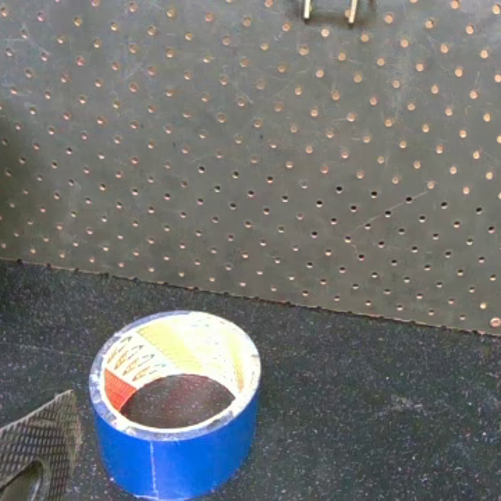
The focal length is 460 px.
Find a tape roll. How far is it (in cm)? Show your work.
Location: (170, 464)
Endpoints: (93, 405), (256, 405)
Span in the image = 256 - 93 = 163 px
Actual span ≈ 7.8 cm
Depth = focal length · actual span / span in the image = 460 · 7.8 / 163 = 22.0 cm
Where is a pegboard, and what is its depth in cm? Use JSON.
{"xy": [448, 164], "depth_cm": 31.9}
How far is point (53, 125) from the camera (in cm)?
33.7
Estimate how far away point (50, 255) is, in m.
0.38
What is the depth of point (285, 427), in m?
0.27
